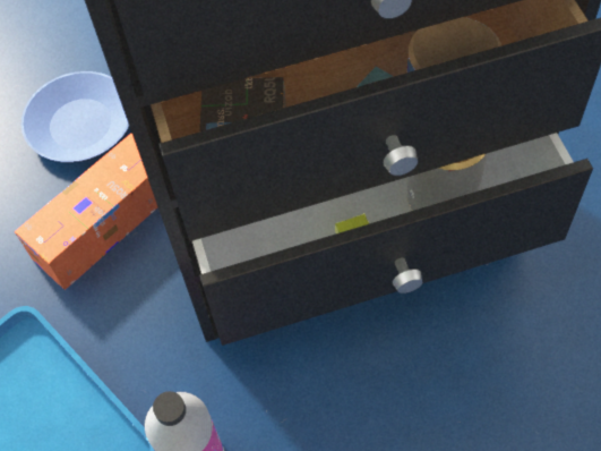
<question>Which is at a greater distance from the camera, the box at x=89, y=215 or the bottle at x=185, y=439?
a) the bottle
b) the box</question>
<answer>b)</answer>
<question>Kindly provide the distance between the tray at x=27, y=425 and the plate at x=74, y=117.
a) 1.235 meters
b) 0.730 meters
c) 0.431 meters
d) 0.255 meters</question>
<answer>c)</answer>
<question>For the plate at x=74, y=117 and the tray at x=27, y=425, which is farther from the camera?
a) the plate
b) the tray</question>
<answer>a)</answer>
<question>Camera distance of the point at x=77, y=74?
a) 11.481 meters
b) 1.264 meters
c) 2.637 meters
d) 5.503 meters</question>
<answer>b)</answer>
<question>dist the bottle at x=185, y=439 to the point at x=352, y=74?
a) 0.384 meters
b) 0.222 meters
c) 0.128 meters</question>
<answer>a)</answer>
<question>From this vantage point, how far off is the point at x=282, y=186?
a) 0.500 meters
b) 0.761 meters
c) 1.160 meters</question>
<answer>b)</answer>
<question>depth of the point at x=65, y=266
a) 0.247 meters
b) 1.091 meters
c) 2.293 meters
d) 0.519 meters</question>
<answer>b)</answer>
